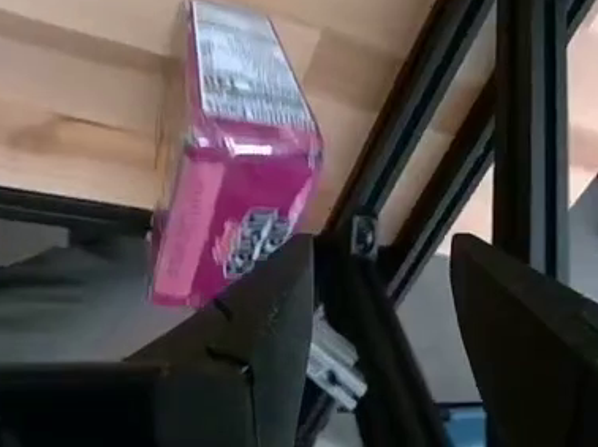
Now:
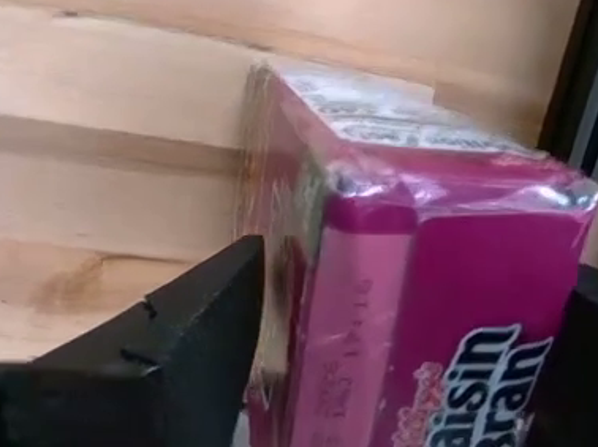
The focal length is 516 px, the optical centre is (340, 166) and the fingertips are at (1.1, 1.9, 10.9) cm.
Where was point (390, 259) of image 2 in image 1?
[211, 170]
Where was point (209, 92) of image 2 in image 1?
[150, 12]
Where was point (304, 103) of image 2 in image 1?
[198, 68]
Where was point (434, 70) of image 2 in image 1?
[324, 20]
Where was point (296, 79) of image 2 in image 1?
[203, 38]
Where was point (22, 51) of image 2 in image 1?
out of view
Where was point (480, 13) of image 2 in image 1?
out of view
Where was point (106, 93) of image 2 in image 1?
[70, 2]
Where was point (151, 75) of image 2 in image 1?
out of view
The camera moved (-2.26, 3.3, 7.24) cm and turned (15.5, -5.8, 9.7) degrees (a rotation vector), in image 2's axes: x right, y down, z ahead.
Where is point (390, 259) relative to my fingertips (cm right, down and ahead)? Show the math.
In image 1: (211, 170)
Lens distortion: small
Corrected for the turn = (211, 170) rotated by (-15.5, 5.8, -9.7) degrees = (276, 330)
Parallax in x = 276 - 390 = -114 px
Pixels from centre = 276 - 340 = -64 px
Depth = (focal length * move right - pixels from centre * move ahead) / parallax = (516 * (-2.26) - (-64) * 7.24) / (-114) = (-1166.16 - (-463.36)) / (-114) = -702.8 / (-114) = 6.2 cm
Right of the camera = (x - centre x) * depth / focal length = (390 - 340) * 6.2 / 516 = 0.6 cm
Down from the camera = (y - centre y) * depth / focal length = (259 - 166) * 6.2 / 516 = 1.1 cm
From the fingertips = (right, down, depth) - fingertips = (0.6, 1.1, 6.2) - (1.1, 1.9, 10.9) = (-0.5, -0.8, -4.7) cm
If I closed now, would that point be between the fingertips? no
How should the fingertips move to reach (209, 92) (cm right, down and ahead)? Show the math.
In image 1: (150, 12)
Lens distortion: small
Corrected for the turn = (150, 12) rotated by (-15.5, 5.8, -9.7) degrees = (203, 185)
Parallax in y = 185 - 92 = 93 px
Pixels from centre = 185 - 166 = 19 px
Depth = (focal length * move down - pixels from centre * move ahead) / parallax = (516 * 3.3 - 19 * 7.24) / 93 = (1702.8 - 137.56) / 93 = 1565.24 / 93 = 16.8 cm
Right of the camera = (x - centre x) * depth / focal length = (209 - 340) * 16.8 / 516 = -4.3 cm
Down from the camera = (y - centre y) * depth / focal length = (92 - 166) * 16.8 / 516 = -2.4 cm
From the fingertips = (right, down, depth) - fingertips = (-4.3, -2.4, 16.8) - (1.1, 1.9, 10.9) = (-5.4, -4.3, 5.9) cm
If I closed now, would that point be between the fingertips? no
